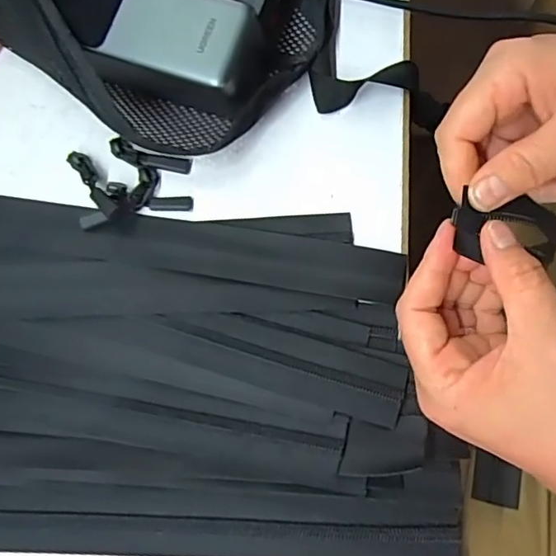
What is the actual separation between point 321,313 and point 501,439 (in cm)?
11.3

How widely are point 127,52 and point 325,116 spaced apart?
11.9 centimetres

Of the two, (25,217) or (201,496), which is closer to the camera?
(201,496)

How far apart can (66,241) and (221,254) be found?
0.091m

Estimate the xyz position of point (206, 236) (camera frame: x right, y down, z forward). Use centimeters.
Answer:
(-4.0, -2.5, 31.6)

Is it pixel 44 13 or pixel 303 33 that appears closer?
pixel 44 13

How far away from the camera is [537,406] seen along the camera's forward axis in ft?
0.700

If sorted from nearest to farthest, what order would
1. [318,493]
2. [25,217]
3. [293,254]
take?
[318,493]
[293,254]
[25,217]

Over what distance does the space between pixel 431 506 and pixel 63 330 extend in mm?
213

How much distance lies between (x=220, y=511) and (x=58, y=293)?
145mm

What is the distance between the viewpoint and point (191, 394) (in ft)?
0.966

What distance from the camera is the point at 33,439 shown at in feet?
0.985

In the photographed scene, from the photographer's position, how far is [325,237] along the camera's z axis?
0.307 metres

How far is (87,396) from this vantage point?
0.987 feet

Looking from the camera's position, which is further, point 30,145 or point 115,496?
point 30,145

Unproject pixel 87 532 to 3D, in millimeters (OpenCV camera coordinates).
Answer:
(-95, 126, 298)

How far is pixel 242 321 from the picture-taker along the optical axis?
0.302 metres

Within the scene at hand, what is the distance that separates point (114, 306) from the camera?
0.311m

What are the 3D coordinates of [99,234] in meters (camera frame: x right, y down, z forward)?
(-0.103, -0.026, 0.323)

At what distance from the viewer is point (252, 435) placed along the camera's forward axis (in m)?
0.283

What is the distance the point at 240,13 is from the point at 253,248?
13.0 centimetres

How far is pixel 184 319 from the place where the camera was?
11.98 inches

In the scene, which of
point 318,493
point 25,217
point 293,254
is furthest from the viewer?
point 25,217
